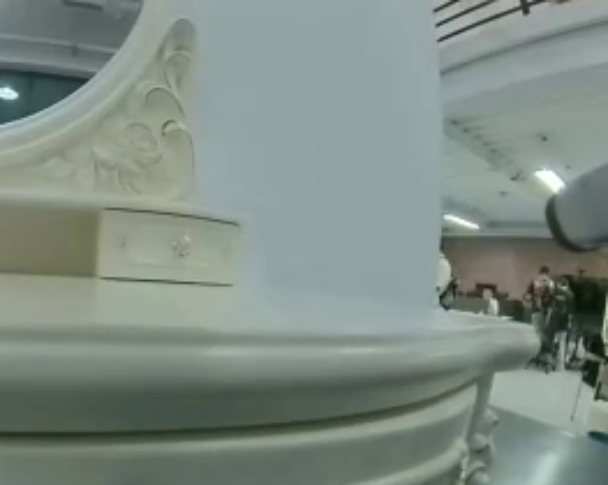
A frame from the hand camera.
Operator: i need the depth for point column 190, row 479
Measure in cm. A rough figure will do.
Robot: 8cm
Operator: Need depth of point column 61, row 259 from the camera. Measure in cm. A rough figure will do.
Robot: 34cm
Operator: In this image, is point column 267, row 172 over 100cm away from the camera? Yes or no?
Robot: No
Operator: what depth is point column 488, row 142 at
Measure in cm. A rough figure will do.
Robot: 461cm
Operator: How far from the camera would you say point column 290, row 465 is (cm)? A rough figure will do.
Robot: 9cm
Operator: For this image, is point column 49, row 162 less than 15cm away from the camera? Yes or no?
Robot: No
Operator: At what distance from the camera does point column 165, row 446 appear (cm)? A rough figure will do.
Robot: 8cm
